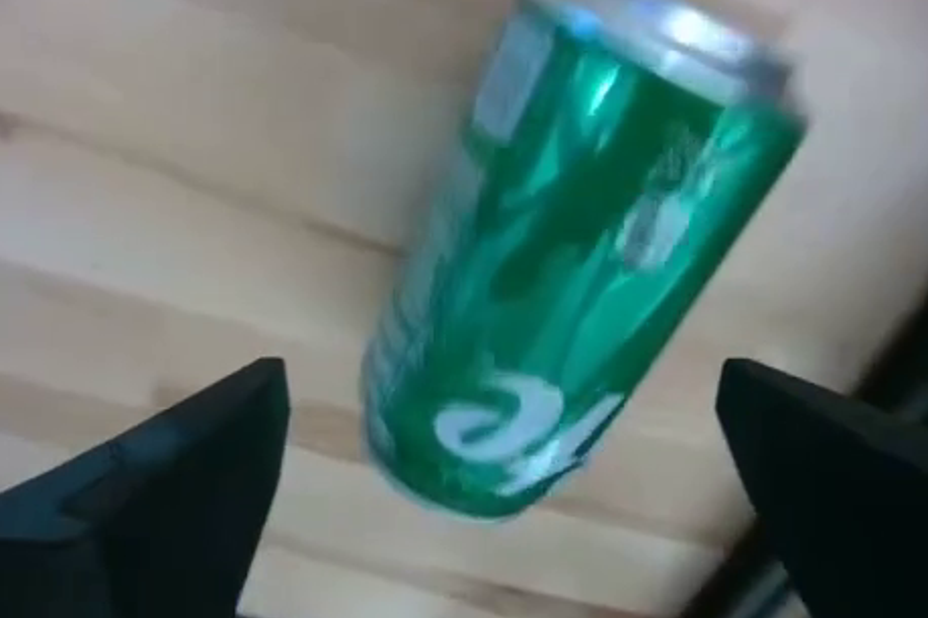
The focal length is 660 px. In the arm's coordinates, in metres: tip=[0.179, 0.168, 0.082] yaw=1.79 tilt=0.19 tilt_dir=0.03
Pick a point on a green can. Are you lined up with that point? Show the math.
Green can: pixel (574, 256)
Going straight down, the gripper lands at: (520, 317)
Error right in the image ≈ 0.009 m
Error up in the image ≈ 0.012 m
Image right, in the arm's axes = (cos(yaw), sin(yaw)) = (cos(1.79), sin(1.79)) = (-0.217, 0.976)
Image up, in the arm's axes = (-sin(yaw), cos(yaw)) = (-0.976, -0.217)
Move = error right × image right + error up × image up = 0.009 × (-0.217, 0.976) + 0.012 × (-0.976, -0.217) = (-0.014, 0.006) m
Goal = tip + move = (0.179, 0.168) + (-0.014, 0.006) = (0.165, 0.174) m
Distance to move = √((-0.014)² + 0.006²) = 0.015 m
Lined up (within 0.02 m)? 0.015 < 0.02, so yes
